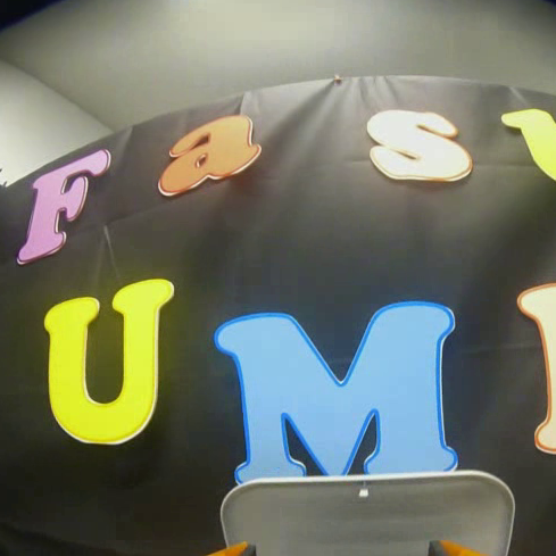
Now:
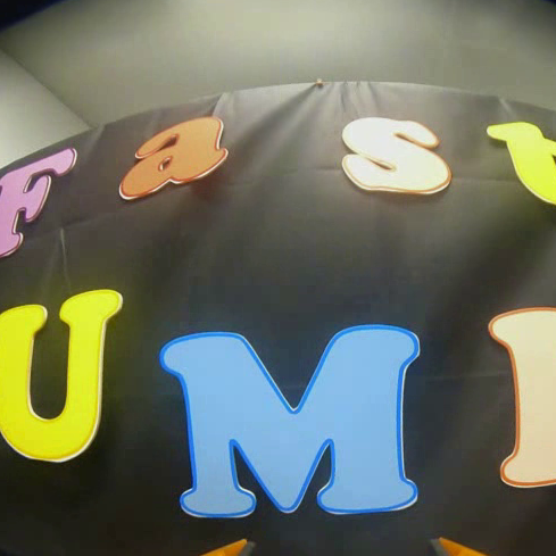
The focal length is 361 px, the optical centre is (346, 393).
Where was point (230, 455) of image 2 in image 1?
[282, 428]
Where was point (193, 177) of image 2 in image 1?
[231, 173]
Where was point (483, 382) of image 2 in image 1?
[516, 353]
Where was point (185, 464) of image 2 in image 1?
[240, 439]
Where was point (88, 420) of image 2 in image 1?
[144, 402]
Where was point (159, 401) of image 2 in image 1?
[215, 381]
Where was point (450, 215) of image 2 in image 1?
[475, 199]
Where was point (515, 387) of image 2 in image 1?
[545, 357]
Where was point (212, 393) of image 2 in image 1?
[264, 371]
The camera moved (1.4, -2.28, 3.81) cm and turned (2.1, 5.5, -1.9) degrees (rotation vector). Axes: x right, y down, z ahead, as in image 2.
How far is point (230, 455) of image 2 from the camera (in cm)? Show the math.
Match in image 1: (282, 428)
Lens distortion: too large to triangulate
Estimated depth ≈ 43.5 cm
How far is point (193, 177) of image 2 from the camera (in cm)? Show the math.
Match in image 1: (231, 173)
Lens distortion: too large to triangulate
Estimated depth ≈ 45.6 cm
